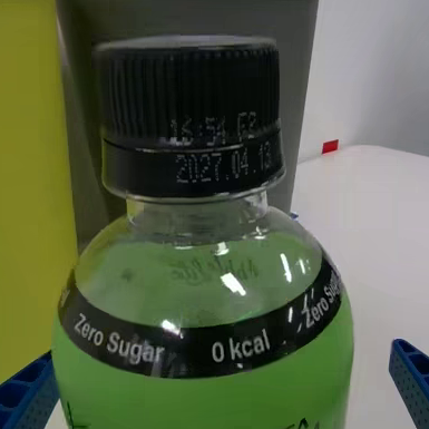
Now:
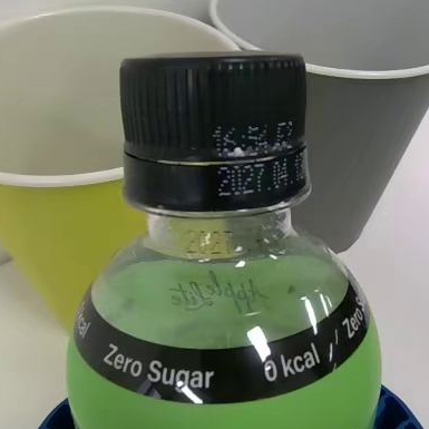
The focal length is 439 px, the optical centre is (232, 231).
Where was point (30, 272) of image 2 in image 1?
out of view
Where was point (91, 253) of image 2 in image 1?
out of view
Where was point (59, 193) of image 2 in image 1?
out of view
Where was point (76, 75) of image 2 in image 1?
out of view
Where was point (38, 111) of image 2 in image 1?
out of view
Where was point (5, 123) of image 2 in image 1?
out of view
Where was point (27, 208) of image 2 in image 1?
out of view
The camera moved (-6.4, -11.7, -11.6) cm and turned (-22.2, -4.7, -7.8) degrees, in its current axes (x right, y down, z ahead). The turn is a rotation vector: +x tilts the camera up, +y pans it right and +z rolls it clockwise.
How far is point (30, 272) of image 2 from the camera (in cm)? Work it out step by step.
Match in image 1: out of view, so can't triangulate
Depth by eye ≈ 29.8 cm
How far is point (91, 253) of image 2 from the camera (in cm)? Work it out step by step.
Match in image 1: out of view, so can't triangulate
Depth by eye ≈ 26.3 cm
